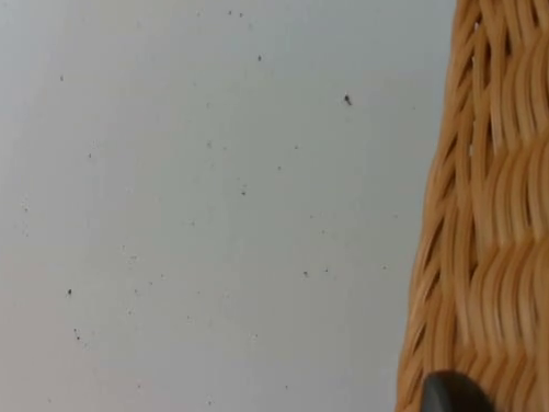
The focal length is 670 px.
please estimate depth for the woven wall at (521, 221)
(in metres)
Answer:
approx. 0.12 metres
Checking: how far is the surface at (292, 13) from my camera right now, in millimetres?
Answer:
approx. 285 millimetres
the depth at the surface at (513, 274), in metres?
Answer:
approx. 0.12 metres
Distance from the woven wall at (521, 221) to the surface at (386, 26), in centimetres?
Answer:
approx. 20 centimetres
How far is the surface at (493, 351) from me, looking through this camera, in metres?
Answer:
approx. 0.12 metres
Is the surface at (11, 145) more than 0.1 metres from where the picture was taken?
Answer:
yes
